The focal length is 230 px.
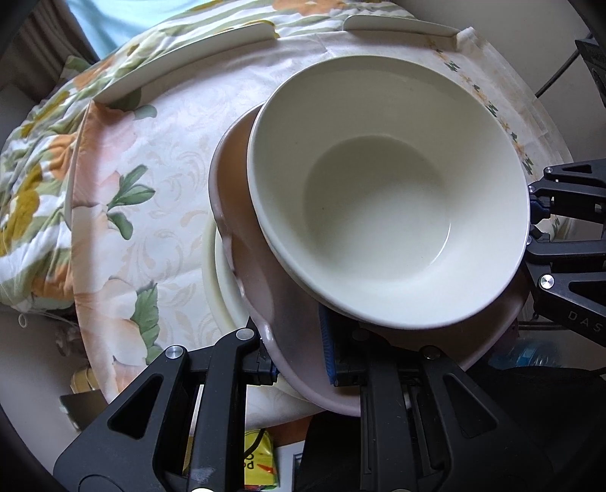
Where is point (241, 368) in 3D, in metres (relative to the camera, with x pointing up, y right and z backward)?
(-0.045, -0.021, -0.067)

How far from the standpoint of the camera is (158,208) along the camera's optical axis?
0.183m

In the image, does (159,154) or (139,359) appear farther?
(159,154)

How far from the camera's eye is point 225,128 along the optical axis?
0.705 ft

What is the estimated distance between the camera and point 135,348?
14.9cm

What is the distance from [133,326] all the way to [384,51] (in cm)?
46.9

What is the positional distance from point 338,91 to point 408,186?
6.6cm

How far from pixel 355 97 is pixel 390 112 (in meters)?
0.023

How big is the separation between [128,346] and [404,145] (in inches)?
10.68

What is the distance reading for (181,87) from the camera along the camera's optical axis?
228mm

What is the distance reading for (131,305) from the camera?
15.8 centimetres

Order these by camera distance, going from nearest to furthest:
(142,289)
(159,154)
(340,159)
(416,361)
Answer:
(416,361)
(340,159)
(142,289)
(159,154)

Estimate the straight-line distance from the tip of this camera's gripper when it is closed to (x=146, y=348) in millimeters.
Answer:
153

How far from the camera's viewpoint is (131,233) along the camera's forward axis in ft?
0.574

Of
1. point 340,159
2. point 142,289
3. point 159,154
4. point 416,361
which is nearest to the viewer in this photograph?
point 416,361

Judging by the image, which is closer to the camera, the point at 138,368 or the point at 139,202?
the point at 138,368

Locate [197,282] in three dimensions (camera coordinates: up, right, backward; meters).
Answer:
(-0.038, -0.084, -0.168)

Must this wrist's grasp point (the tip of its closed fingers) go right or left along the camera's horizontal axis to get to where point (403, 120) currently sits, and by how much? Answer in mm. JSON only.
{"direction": "right", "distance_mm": 58}

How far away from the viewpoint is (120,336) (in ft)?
0.491

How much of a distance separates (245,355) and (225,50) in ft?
1.152

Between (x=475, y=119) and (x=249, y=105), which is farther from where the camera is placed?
(x=249, y=105)

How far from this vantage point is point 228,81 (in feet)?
0.756

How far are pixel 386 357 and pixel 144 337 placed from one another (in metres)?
0.193

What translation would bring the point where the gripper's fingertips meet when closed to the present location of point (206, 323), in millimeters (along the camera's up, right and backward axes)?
(-34, -75, -29)

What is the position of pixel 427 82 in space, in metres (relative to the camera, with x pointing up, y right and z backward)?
(0.081, 0.066, -0.091)

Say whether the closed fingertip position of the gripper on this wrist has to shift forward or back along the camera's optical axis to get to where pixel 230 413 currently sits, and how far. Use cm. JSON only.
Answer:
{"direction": "back", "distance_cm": 8.6}

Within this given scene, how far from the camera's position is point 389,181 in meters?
0.126
